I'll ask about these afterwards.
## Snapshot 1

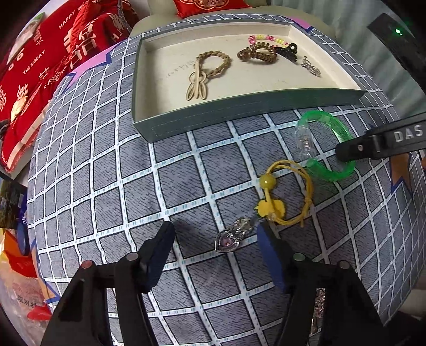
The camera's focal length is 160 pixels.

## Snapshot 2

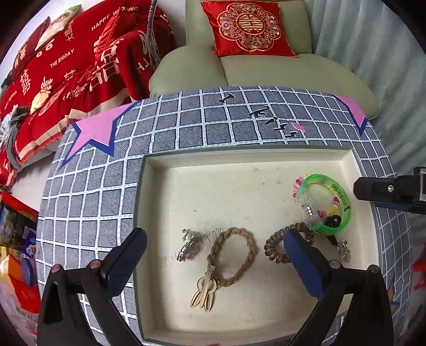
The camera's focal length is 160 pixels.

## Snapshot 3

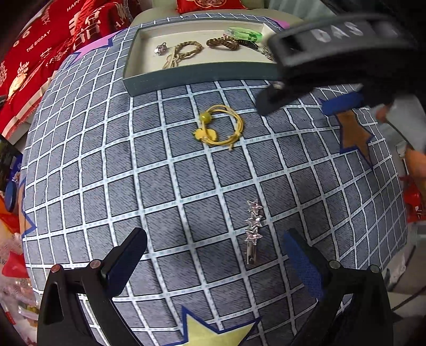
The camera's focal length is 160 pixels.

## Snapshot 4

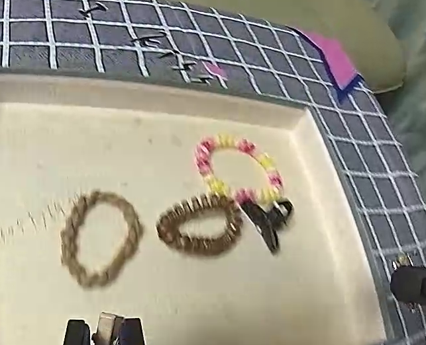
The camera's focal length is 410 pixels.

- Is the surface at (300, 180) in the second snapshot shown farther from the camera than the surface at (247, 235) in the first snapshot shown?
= Yes
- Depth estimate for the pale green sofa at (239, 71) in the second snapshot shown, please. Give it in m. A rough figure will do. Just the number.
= 0.50
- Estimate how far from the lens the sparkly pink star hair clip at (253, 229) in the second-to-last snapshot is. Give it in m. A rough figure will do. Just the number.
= 0.14
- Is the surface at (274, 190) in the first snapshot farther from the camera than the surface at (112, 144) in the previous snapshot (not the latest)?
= No
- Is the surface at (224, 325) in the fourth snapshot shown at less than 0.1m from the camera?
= No
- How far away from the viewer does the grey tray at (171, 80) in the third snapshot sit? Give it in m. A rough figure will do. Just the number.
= 0.17
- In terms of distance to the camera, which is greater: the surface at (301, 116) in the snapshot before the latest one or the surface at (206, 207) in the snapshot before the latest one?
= surface at (301, 116) in the snapshot before the latest one
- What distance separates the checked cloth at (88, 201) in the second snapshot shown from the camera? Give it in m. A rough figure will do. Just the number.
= 0.19
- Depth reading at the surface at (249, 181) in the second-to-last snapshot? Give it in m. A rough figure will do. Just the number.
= 0.16
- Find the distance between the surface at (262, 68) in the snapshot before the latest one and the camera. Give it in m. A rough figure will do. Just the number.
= 0.18
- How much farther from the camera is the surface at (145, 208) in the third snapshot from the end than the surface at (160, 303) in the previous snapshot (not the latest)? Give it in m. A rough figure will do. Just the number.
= 0.05
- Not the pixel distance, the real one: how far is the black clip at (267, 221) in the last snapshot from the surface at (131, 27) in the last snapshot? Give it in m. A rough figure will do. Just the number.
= 0.23
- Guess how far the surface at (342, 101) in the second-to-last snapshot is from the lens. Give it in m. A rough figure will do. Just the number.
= 0.12
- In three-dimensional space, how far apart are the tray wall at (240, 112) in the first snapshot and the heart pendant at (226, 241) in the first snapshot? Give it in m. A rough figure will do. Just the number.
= 0.11
